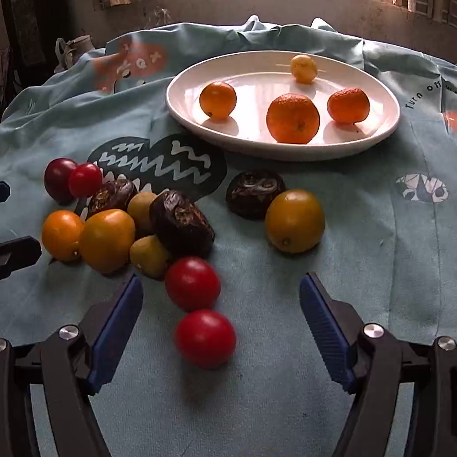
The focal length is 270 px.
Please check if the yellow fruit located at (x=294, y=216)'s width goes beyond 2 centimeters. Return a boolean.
True

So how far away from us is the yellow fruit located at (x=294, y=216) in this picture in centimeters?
15.0 centimeters

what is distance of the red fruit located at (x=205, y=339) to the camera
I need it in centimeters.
11.6 centimeters

